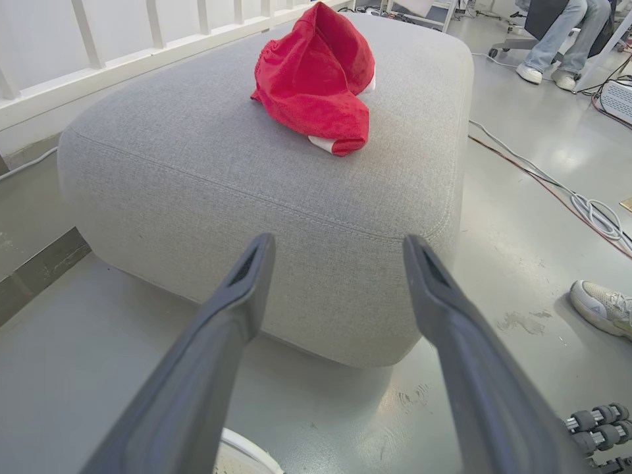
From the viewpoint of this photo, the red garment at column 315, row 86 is 0.366 metres away.
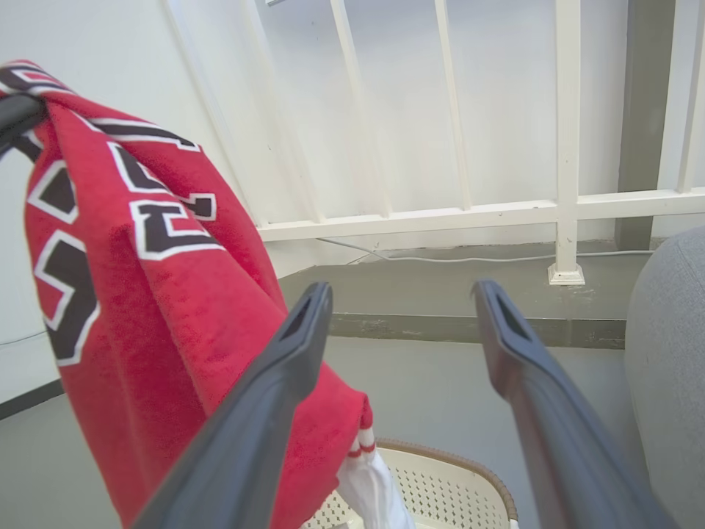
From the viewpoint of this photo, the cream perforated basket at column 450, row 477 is 0.432 metres away.
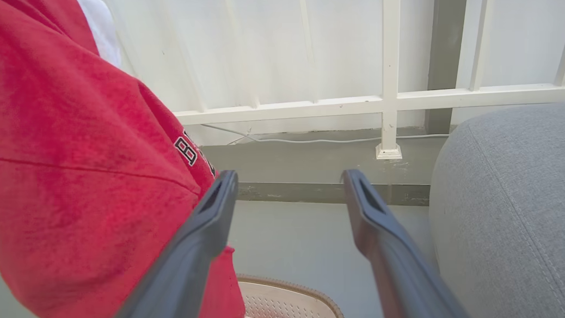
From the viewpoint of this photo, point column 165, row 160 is 0.178 metres away.
